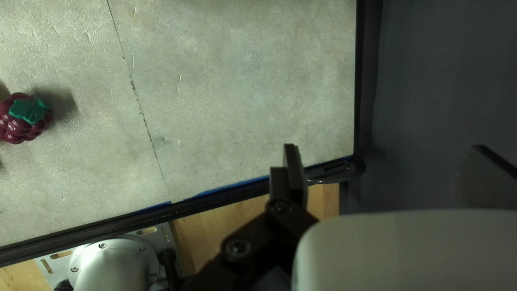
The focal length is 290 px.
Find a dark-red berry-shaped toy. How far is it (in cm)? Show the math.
Pixel: (25, 110)
Edge pixels: (26, 94), (26, 140)
Size in the image = 140 - 94 = 46 px
True size ≈ 5.0 cm
Distance from the camera = focal length × true size / size in the image = 290 × 5.0 / 46 = 31.5 cm
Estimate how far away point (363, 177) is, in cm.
58.7
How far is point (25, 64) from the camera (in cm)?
31.4
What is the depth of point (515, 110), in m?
0.299
